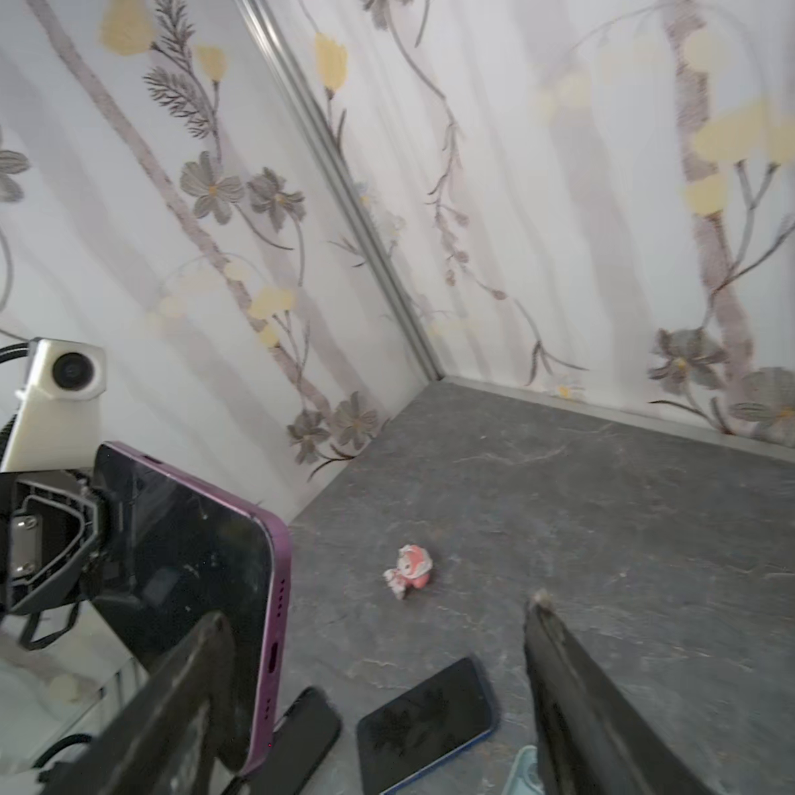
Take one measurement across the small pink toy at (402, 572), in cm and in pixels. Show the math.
Actual size ≈ 6.4 cm
Endpoints: (386, 582), (430, 557)
Apparent size = √((430 - 386)² + (582 - 557)²) = 51 px
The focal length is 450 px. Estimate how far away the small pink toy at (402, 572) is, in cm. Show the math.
Depth = focal length × actual size / apparent size = 450 × 6.4 / 51 = 56.5 cm
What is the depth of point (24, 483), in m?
0.236
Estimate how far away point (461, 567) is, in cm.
58.0
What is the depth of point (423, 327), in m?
0.945
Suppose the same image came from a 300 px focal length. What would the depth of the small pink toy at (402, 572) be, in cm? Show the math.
Depth = focal length × actual size / apparent size = 300 × 6.4 / 51 = 37.6 cm
